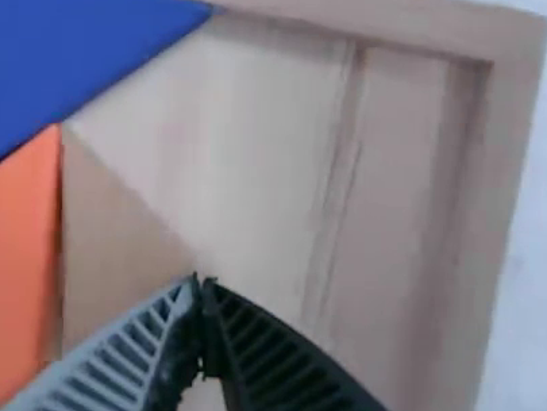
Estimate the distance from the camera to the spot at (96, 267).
From where the picture was taken, the spot at (96, 267) is about 139 mm away.

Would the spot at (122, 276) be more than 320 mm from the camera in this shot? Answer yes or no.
No.

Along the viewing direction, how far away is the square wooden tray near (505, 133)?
The square wooden tray near (505, 133) is at a depth of 139 mm.

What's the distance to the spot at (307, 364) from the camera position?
From where the picture was taken, the spot at (307, 364) is about 103 mm away.

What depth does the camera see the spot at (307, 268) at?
The distance from the camera to the spot at (307, 268) is 142 mm.

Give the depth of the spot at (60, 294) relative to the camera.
The spot at (60, 294) is at a depth of 138 mm.

